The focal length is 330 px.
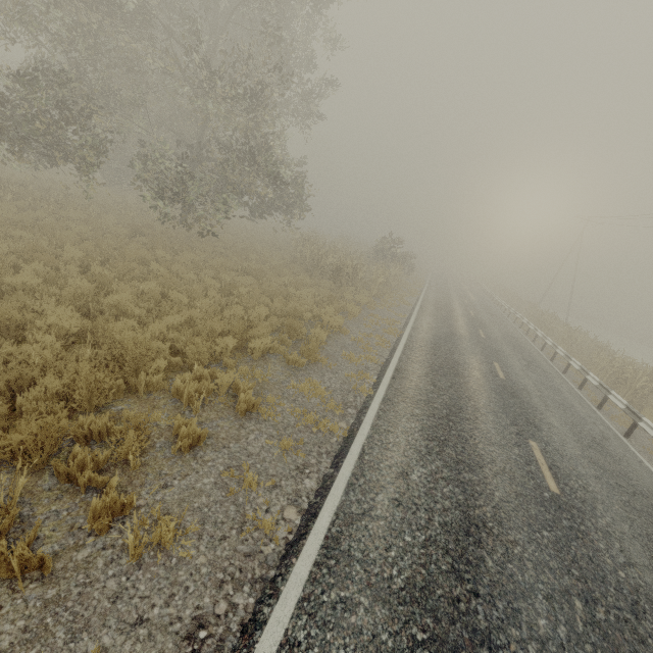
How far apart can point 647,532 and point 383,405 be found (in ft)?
16.8

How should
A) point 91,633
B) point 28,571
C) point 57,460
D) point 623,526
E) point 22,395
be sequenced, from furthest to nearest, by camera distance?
point 623,526 → point 22,395 → point 57,460 → point 28,571 → point 91,633

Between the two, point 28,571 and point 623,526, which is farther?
point 623,526

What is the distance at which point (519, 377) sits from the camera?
1231 centimetres

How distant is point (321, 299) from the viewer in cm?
1448

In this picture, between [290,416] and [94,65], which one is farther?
[94,65]

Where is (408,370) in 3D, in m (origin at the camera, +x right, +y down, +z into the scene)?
(2.42, 1.31, 9.61)

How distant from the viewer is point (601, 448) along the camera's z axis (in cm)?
871

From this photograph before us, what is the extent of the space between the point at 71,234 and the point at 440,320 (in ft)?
53.0

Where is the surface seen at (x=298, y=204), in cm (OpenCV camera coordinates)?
(-170, -739, 1980)

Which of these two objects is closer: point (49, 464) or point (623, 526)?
point (49, 464)

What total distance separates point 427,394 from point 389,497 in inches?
161

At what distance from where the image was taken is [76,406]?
14.9 ft

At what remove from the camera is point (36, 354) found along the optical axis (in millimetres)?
5039

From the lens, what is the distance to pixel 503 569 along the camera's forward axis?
13.7ft

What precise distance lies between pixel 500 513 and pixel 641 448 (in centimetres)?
889

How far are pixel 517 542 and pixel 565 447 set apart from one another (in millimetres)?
4566

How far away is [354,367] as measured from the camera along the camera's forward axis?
908 cm

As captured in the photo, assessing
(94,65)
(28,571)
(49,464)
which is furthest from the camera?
(94,65)
